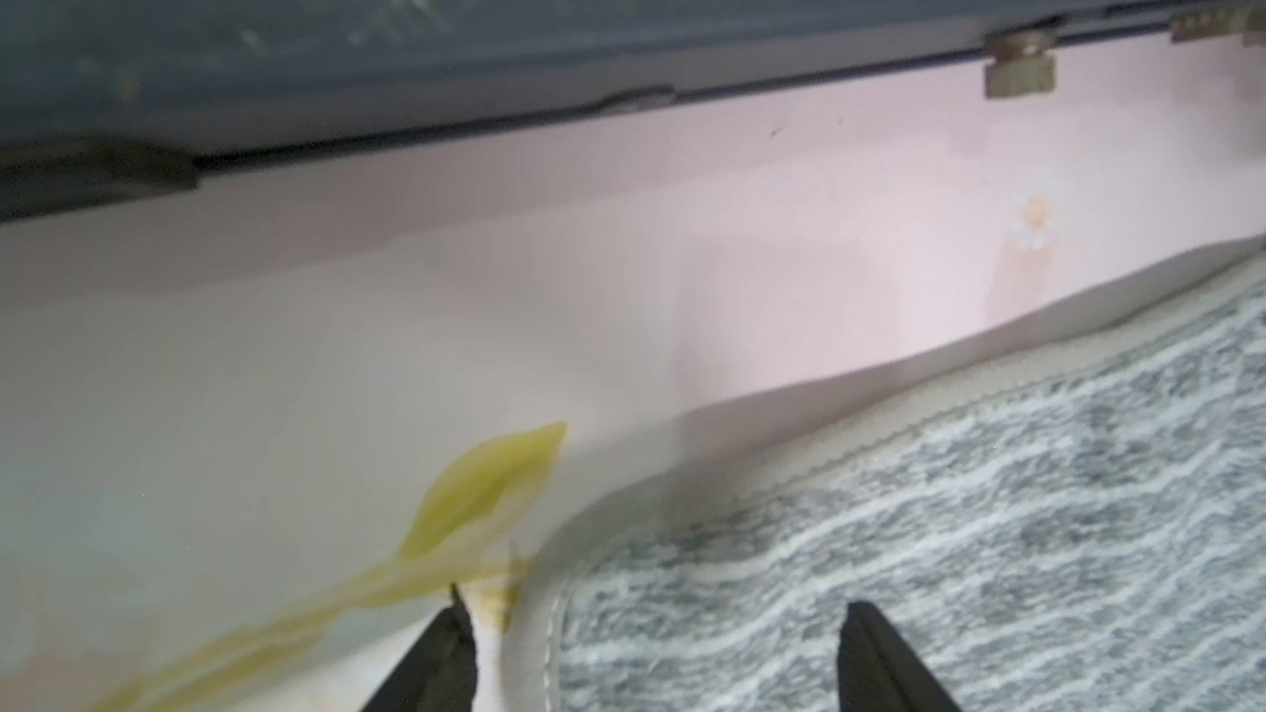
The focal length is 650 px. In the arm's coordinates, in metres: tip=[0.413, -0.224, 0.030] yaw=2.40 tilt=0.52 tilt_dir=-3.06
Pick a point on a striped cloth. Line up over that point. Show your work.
Striped cloth: pixel (1096, 531)
Spot straight below the gripper: (619, 571)
Offset right in the picture ≈ 0.118 m
Offset up in the picture ≈ -0.013 m, ignoring height (the point only appears above the landing spot because of the viewpoint)
Picture right, in the arm's axes = (cos(yaw), sin(yaw)) = (cos(2.40), sin(2.40)) = (-0.737, 0.675)
Picture up, in the arm's axes = (-sin(yaw), cos(yaw)) = (-0.675, -0.737)
Move = offset right × picture right + offset up × picture up = 0.118 × (-0.737, 0.675) + (-0.013) × (-0.675, -0.737) = (-0.078, 0.089) m
New position = tip + move = (0.413, -0.224) + (-0.078, 0.089) = (0.335, -0.135) m
Distance to move = √((-0.078)² + 0.089²) = 0.118 m
Already lined up (within 0.02 m)? 0.118 ≥ 0.02, so no
